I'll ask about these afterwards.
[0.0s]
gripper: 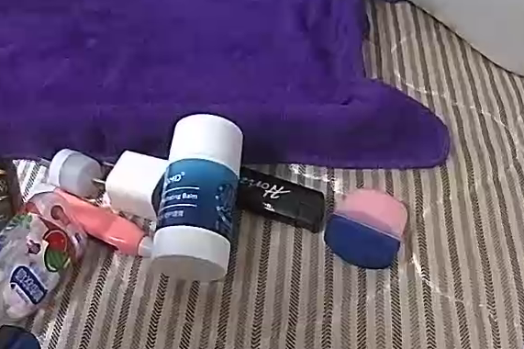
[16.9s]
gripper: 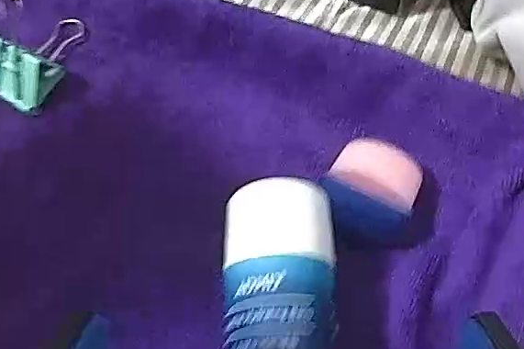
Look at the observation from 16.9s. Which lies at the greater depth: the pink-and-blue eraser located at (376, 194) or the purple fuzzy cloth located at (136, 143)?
the purple fuzzy cloth
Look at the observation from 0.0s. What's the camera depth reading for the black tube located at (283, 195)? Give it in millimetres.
288 mm
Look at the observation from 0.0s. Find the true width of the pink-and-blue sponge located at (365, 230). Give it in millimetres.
37 mm
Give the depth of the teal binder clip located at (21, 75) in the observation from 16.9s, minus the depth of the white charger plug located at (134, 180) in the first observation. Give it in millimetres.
-38 mm
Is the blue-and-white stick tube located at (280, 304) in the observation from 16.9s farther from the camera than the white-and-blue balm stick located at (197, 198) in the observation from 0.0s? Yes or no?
no
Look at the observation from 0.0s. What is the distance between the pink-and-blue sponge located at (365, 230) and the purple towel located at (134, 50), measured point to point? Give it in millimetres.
221 mm
